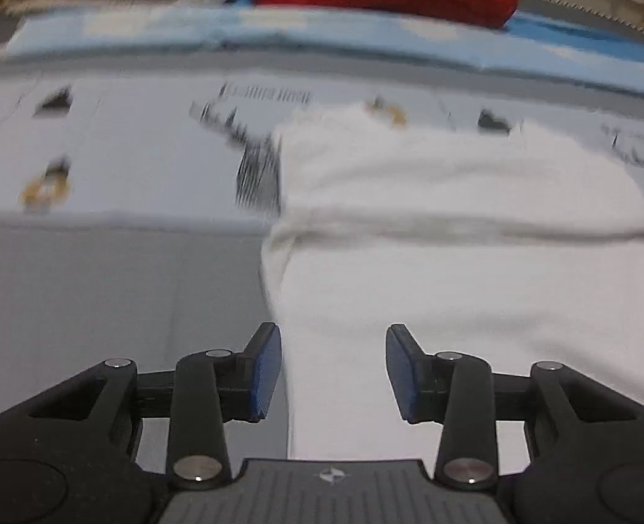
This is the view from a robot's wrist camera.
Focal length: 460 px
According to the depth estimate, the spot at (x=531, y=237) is eighteen inches from the camera.
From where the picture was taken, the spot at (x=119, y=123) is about twenty inches away.
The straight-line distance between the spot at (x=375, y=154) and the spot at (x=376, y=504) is nineteen inches.
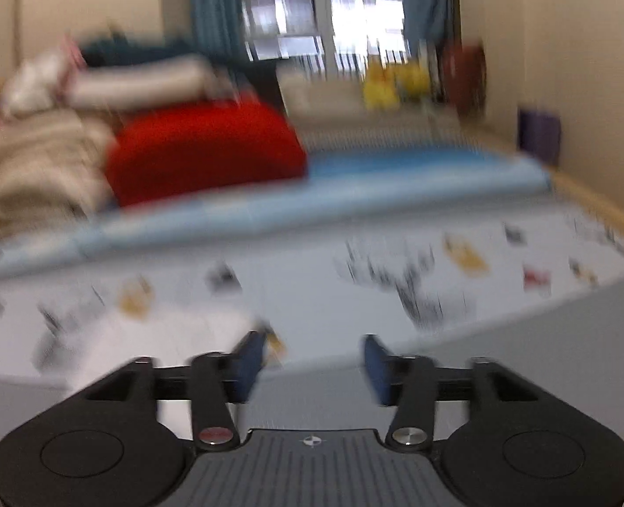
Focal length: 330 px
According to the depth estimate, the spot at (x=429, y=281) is twenty-one inches from the camera.
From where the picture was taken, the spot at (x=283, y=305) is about twenty inches away.
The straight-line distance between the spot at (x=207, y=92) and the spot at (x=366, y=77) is thirty-six inches.
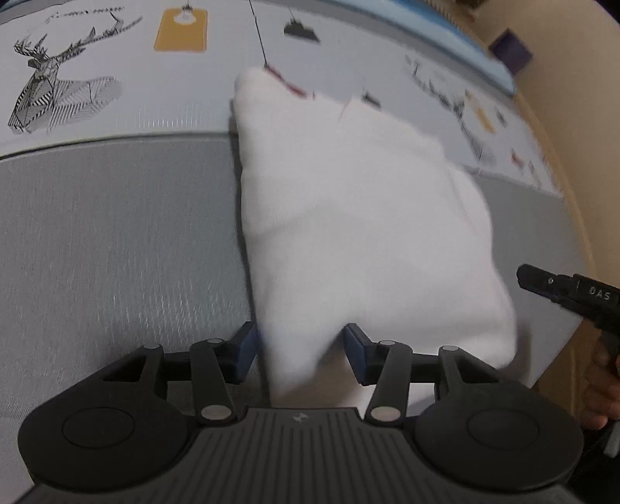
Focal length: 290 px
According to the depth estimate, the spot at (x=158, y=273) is six inches from the camera.
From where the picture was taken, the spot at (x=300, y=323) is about six inches away.
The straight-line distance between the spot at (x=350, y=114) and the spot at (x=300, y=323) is eight inches.
